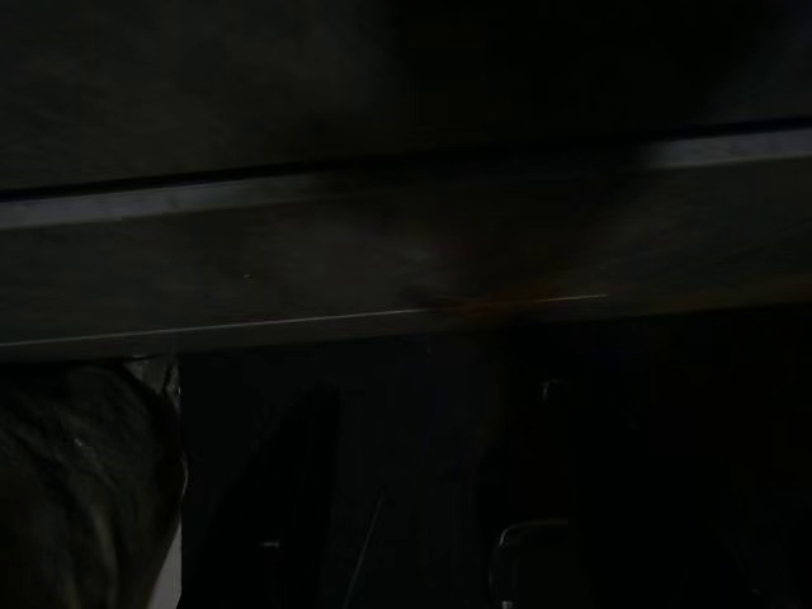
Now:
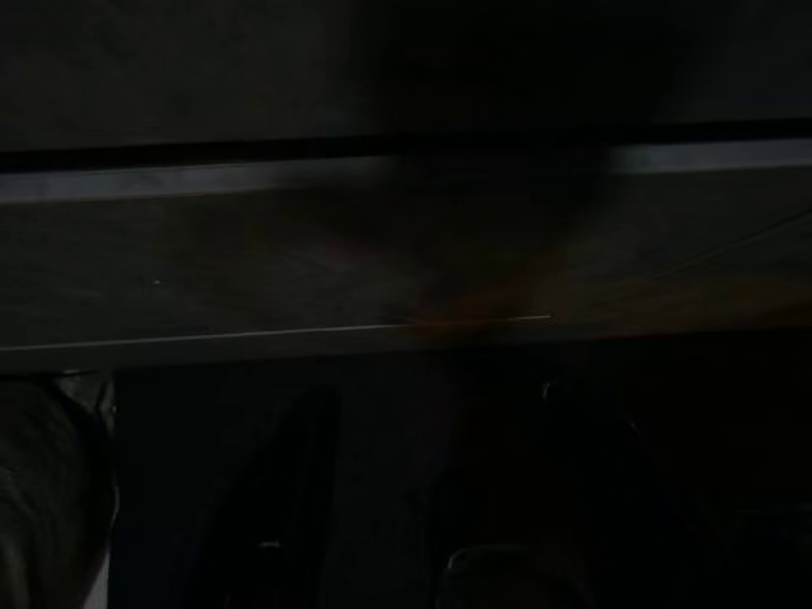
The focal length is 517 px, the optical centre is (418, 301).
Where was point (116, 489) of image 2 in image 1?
[184, 464]
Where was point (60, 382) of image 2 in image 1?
[129, 366]
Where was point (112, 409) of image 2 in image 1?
[177, 390]
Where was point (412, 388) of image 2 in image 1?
[463, 368]
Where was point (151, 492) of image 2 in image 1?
[216, 468]
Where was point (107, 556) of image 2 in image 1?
[179, 525]
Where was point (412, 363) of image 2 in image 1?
[462, 344]
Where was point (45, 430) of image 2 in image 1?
[120, 411]
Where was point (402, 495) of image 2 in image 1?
[454, 472]
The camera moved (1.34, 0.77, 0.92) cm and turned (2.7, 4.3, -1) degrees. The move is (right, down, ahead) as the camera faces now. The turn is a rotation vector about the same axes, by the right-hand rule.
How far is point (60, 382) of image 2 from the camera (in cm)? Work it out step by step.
Same point in image 1: (129, 366)
Lens distortion: too large to triangulate
Depth by eye ≈ 63.3 cm
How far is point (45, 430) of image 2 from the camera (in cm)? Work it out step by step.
Same point in image 1: (120, 411)
Lens distortion: too large to triangulate
Depth by eye ≈ 57.6 cm
